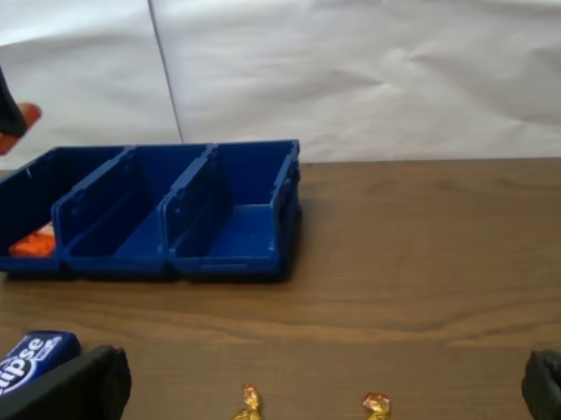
Is the blue packet @ (13, 369) at a shallower depth than the tray @ (242, 229)? Answer yes or no.
yes
Ranking pixel (469, 281) and pixel (396, 181) by distance from the camera, which comes out farther?
pixel (396, 181)
In this image, which is closer: pixel (342, 161) or pixel (255, 215)?
pixel (255, 215)
Between pixel (184, 215) and pixel (250, 369), what's closest to the camera?
pixel (250, 369)
From the viewpoint of this shot, is pixel (327, 242) under 300 mm away? Answer yes or no.
no
I'd like to know the distance between the blue packet @ (13, 369) and the tray @ (242, 229). No need to be exact.
234 mm
